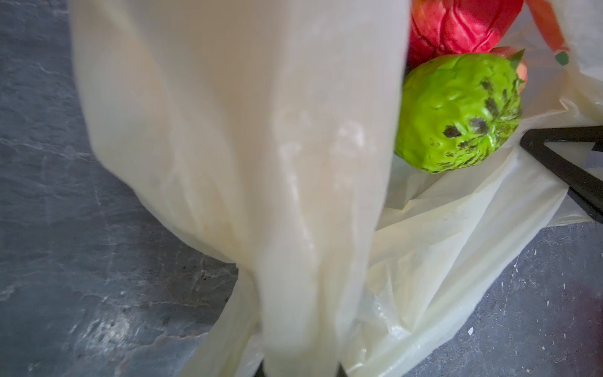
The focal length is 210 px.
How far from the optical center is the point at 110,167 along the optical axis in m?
0.101

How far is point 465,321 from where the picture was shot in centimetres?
19.3

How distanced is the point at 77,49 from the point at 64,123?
35mm

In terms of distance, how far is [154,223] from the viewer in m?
0.105

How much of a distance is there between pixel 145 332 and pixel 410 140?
0.546 ft

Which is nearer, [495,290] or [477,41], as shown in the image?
[477,41]

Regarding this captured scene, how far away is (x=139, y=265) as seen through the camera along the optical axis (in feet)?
0.331

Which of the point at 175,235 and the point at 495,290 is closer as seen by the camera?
the point at 175,235

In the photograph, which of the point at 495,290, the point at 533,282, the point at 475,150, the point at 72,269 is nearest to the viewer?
the point at 72,269

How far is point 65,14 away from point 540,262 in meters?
0.462

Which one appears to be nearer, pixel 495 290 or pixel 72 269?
pixel 72 269

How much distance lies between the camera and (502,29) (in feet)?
0.399

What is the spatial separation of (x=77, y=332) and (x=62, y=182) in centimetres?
6.1

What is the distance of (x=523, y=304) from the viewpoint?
0.234m

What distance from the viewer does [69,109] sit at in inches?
3.73

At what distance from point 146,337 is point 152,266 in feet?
0.100

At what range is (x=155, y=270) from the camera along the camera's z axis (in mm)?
103

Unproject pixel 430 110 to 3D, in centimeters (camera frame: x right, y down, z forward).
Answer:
(6.9, -3.5, 11.2)

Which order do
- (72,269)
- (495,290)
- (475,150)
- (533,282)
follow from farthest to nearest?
1. (533,282)
2. (495,290)
3. (475,150)
4. (72,269)

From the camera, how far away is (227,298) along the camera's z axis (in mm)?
115

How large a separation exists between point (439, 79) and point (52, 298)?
206 mm

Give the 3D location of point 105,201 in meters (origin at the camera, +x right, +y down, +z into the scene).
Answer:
(-0.091, 0.009, 0.098)

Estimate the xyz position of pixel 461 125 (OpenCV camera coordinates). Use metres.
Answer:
(0.082, -0.026, 0.107)
